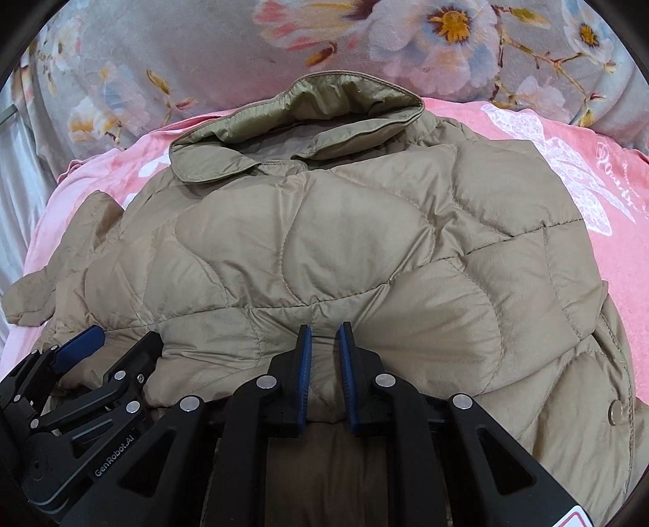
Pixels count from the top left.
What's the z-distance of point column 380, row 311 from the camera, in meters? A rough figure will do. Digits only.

0.11

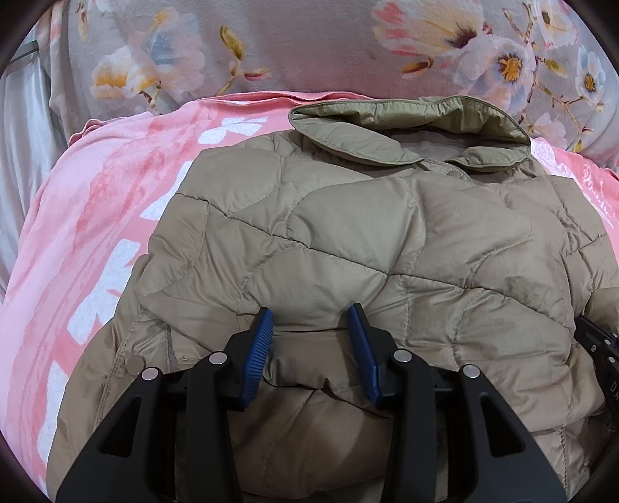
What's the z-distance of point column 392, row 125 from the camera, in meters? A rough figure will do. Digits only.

0.22

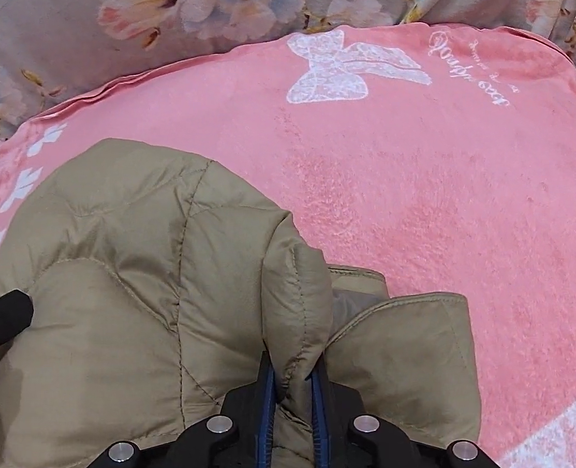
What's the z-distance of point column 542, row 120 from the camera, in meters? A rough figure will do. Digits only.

0.31

